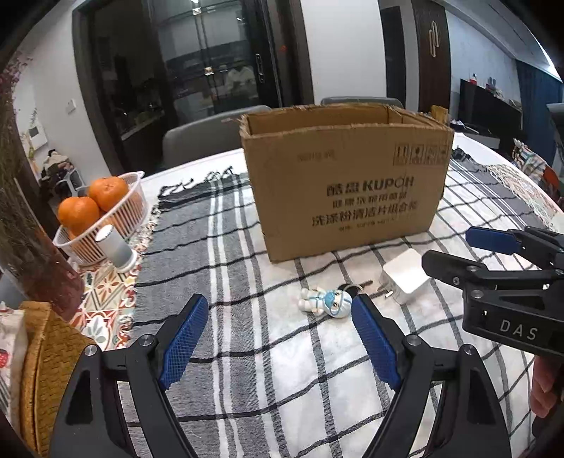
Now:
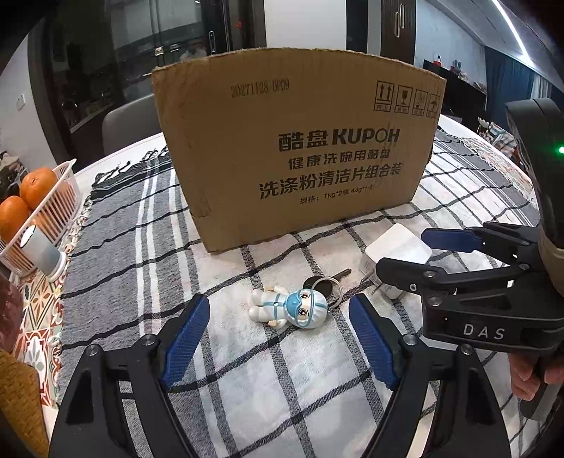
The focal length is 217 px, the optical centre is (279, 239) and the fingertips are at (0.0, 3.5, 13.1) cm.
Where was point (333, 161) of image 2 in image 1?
[363, 202]
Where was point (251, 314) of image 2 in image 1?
[300, 304]
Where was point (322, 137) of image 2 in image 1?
[355, 186]
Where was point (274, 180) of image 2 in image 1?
[322, 214]
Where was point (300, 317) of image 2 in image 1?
[333, 308]
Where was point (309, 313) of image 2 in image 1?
[339, 305]
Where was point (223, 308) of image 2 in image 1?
[279, 300]
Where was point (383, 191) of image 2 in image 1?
[403, 223]
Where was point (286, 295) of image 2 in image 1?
[324, 293]
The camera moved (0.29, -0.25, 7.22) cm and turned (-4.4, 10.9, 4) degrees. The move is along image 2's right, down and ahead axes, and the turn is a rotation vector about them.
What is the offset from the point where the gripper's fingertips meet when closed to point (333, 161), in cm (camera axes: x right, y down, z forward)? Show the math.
Match in image 1: (363, 202)
Lens distortion: small
With the camera's turn undone = (363, 202) rotated by (4.4, -10.9, -4) degrees = (316, 183)
Disparity in y = 183 - 161 = 22 px
Pixels from centre = 183 - 239 = -56 px
Depth = (focal length · move down - pixels from centre · move ahead) / disparity = (217 · (-0.25) - (-56) · 7.22) / 22 = (-54.25 - (-404.32)) / 22 = 350.07 / 22 = 15.9 cm
Right of the camera ≈ 4.2 cm
Down from the camera ≈ -6.1 cm
From the fingertips = (right, down, depth) - fingertips = (4.2, -6.1, 15.9) - (0.0, 3.5, 13.1) = (4.2, -9.6, 2.8) cm
Between the fingers? no
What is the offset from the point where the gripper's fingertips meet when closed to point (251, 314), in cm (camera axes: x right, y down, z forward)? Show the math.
Match in image 1: (300, 304)
Lens distortion: small
With the camera's turn undone = (300, 304) rotated by (4.4, -10.9, -4) degrees = (262, 286)
Disparity in y = 286 - 314 = -28 px
Pixels from centre = 286 - 239 = 47 px
Depth = (focal length · move down - pixels from centre · move ahead) / disparity = (217 · (-0.25) - 47 · 7.22) / (-28) = (-54.25 - 339.34) / (-28) = -393.59 / (-28) = 14.1 cm
Right of the camera ≈ -1.9 cm
Down from the camera ≈ 5.1 cm
From the fingertips = (right, down, depth) - fingertips = (-1.9, 5.1, 14.1) - (0.0, 3.5, 13.1) = (-1.9, 1.6, 1.0) cm
Between the fingers? maybe
